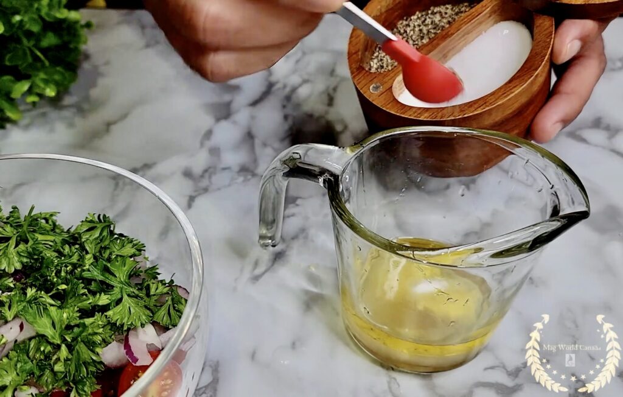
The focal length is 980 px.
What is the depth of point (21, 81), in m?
0.547
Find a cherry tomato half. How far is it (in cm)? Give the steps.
Location: (159, 384)
Edge pixels: (119, 380), (182, 378)
Size in pixels = sqrt((182 - 119)^2 + (380 - 378)^2) = 63 px
True size: about 2.6 cm
Depth = focal length * true size / size in pixels = 980 * 2.6 / 63 = 40.4 cm
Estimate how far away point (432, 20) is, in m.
0.531
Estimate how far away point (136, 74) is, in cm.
60.0
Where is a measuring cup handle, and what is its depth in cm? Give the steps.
Location: (299, 168)
Edge pixels: (259, 242), (328, 145)
Size in pixels = sqrt((328 - 259)^2 + (242 - 145)^2) = 119 px
True size: about 5.3 cm
Depth = focal length * true size / size in pixels = 980 * 5.3 / 119 = 43.6 cm
